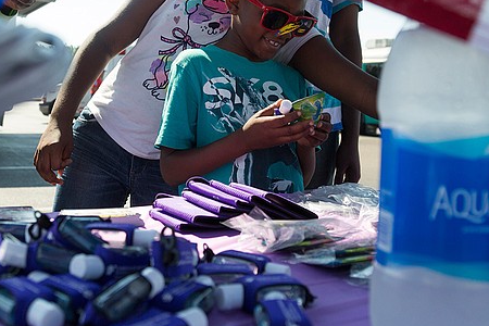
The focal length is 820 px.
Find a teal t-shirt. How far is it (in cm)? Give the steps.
Location: (228, 108)
Endpoints: (177, 57), (302, 189)
Size in pixels = √((302 - 177)² + (189 - 57)²) = 182 px
Physical size ≈ 38.8 cm
Depth = focal length × physical size / size in pixels = 820 × 38.8 / 182 = 174.8 cm
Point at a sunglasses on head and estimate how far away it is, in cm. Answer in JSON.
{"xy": [279, 17], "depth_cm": 174.0}
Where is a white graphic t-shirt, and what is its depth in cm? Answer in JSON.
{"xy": [159, 52], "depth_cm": 194.4}
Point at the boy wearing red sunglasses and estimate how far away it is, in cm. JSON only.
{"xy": [242, 92], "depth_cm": 177.9}
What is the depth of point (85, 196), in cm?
196.7
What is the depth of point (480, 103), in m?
0.925
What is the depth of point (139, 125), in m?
1.936
